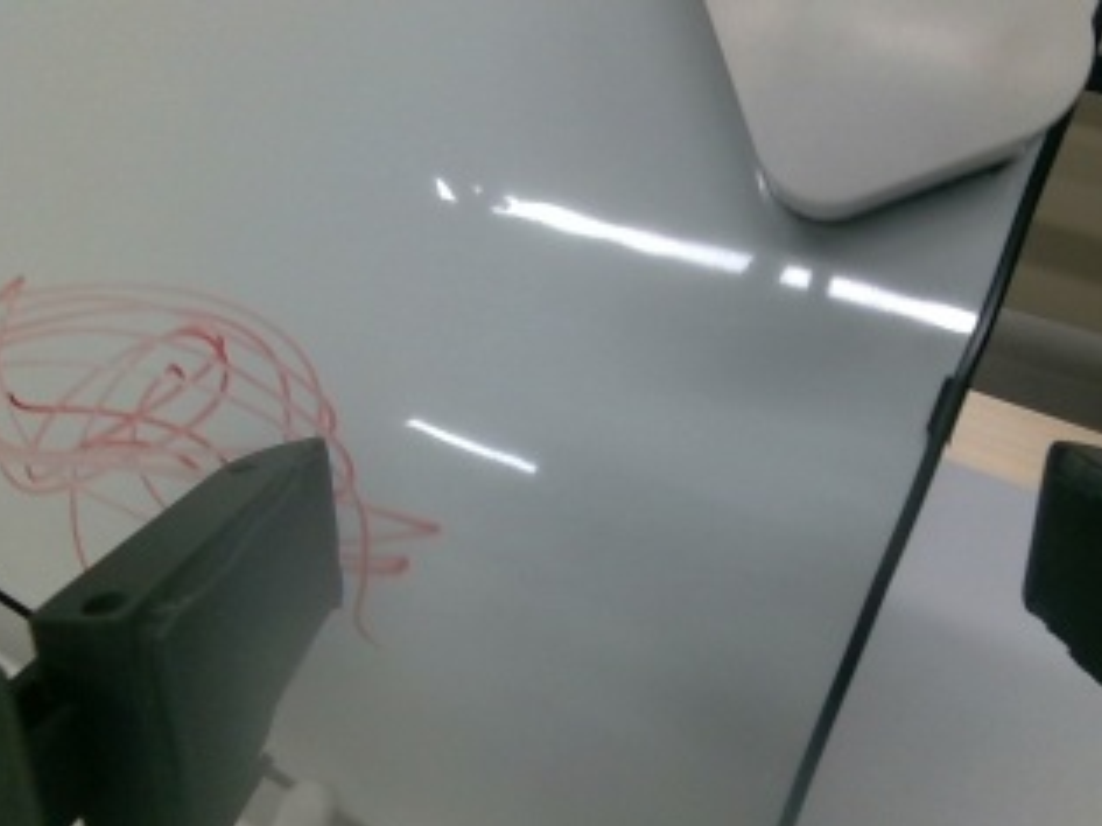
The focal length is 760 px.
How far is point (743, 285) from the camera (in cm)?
16.9
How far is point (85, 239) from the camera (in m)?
0.227
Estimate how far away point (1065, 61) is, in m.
0.134
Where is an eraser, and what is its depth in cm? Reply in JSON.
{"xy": [900, 89], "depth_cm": 14.3}
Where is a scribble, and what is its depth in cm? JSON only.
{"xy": [134, 404], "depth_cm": 21.5}
